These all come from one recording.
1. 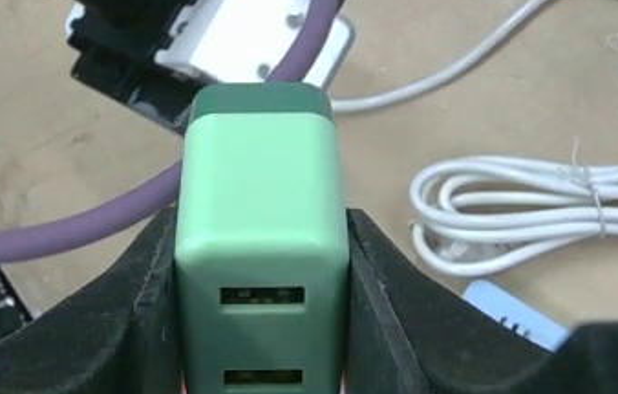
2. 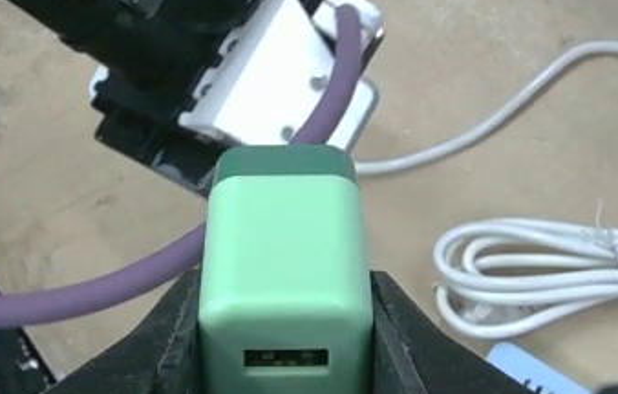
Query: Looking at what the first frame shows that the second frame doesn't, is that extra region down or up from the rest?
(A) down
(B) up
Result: (A)
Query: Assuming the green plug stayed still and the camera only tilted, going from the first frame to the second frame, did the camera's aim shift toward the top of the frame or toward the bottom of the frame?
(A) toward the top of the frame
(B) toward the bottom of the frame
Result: (A)
